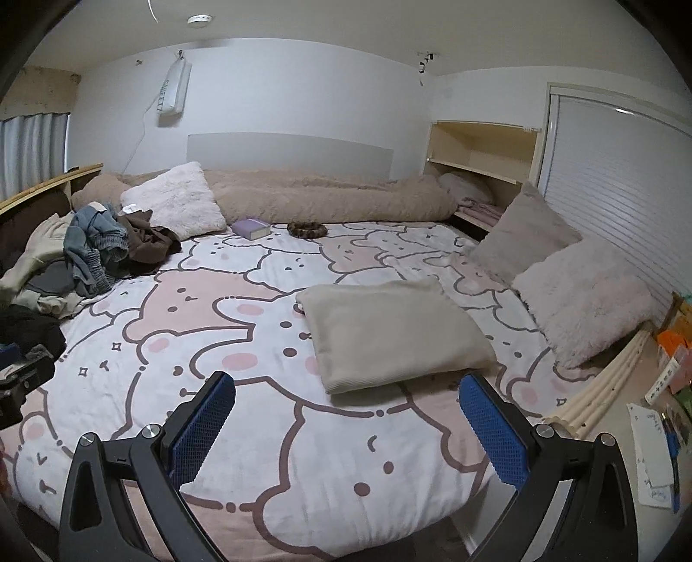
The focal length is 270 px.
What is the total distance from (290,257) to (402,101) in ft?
3.992

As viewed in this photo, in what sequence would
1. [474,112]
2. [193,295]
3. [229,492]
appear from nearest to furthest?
[229,492] → [193,295] → [474,112]

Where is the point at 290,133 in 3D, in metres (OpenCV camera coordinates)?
(-0.299, -0.846, 1.183)

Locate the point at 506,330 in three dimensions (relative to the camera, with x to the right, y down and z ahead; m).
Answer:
(0.400, 0.085, 0.587)

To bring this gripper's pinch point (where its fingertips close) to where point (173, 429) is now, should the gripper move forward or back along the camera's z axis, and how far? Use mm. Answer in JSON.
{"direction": "back", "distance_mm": 66}

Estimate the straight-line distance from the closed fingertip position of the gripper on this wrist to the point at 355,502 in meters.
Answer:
0.225

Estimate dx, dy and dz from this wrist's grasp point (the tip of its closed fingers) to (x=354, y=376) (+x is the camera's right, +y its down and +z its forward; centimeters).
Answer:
(0.9, 7.9, 24.7)

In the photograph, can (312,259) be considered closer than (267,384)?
No

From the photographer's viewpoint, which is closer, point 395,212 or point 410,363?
point 410,363

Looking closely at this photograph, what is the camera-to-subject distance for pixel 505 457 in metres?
0.065

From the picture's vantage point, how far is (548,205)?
2.606 ft

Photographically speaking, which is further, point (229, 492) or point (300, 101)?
point (300, 101)

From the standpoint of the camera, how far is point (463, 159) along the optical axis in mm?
1518

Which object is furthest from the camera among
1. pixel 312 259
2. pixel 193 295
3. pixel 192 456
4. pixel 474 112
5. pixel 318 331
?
pixel 474 112

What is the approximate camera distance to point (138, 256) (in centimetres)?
58.3

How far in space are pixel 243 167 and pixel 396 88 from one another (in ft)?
3.229

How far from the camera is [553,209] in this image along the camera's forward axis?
79.4cm

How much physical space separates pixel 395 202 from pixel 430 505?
49.15 inches

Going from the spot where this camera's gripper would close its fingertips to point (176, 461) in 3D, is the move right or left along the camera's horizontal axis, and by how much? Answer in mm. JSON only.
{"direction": "left", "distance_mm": 51}

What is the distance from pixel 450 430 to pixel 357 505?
0.567 feet

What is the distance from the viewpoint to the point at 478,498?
0.774 ft

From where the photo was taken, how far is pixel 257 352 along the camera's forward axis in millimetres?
447

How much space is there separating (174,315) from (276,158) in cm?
105.9

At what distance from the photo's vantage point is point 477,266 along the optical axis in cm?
93.7

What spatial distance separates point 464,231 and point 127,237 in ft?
4.881

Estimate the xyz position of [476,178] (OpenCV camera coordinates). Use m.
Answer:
(0.781, -0.716, 1.380)

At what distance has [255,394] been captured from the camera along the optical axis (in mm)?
366
